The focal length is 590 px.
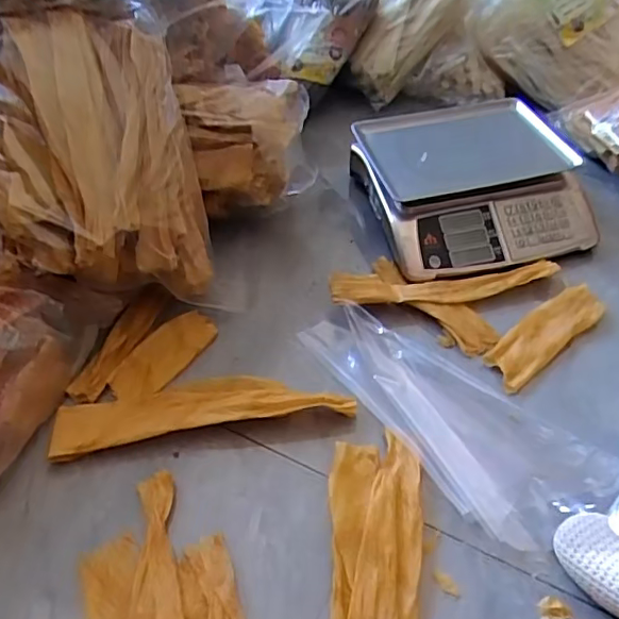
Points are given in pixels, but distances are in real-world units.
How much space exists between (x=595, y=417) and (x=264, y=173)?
610mm

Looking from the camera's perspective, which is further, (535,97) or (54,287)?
(535,97)

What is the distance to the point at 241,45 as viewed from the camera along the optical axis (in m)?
1.231

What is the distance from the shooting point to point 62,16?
84.8cm

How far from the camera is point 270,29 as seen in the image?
4.069 feet

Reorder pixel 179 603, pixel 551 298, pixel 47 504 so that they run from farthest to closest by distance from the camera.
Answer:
pixel 551 298 → pixel 47 504 → pixel 179 603

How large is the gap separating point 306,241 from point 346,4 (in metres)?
0.530

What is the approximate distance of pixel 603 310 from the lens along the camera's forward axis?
0.859 metres

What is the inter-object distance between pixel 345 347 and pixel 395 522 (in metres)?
0.271

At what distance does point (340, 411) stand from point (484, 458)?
18.1 centimetres

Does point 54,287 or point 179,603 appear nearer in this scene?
point 179,603

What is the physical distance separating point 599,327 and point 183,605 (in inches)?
25.81

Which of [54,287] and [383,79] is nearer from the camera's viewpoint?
[54,287]

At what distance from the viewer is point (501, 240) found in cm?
93.3

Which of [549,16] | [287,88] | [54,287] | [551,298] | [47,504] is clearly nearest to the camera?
[47,504]

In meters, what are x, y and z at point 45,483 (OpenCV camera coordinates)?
(-0.322, 0.212, 0.723)

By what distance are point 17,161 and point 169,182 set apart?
19.0 centimetres

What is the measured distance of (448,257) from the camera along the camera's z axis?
917 mm

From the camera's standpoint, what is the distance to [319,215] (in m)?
1.145

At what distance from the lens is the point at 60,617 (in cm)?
61.3

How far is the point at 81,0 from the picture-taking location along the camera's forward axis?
864 mm

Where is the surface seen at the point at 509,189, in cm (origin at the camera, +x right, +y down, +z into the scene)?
(31.6, -18.9, 93.6)

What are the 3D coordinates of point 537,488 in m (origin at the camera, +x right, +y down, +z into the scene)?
(0.264, 0.207, 0.686)
